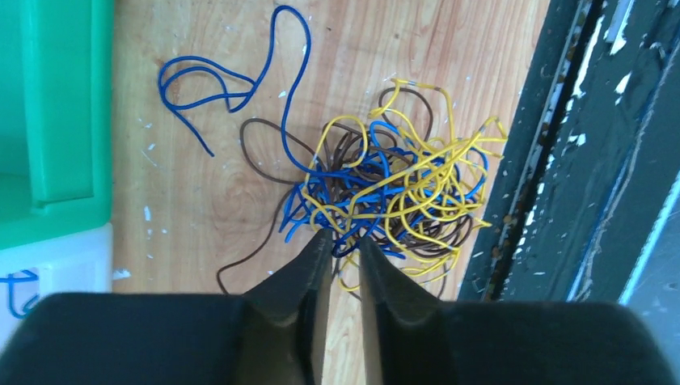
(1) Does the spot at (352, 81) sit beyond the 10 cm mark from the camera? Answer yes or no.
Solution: Yes
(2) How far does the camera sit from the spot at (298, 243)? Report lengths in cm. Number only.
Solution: 22.0
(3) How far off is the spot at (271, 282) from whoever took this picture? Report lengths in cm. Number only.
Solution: 8.9
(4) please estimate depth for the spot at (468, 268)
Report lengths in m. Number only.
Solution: 0.262
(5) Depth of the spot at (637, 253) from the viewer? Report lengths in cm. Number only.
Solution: 27.9
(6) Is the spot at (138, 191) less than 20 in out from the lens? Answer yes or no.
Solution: Yes
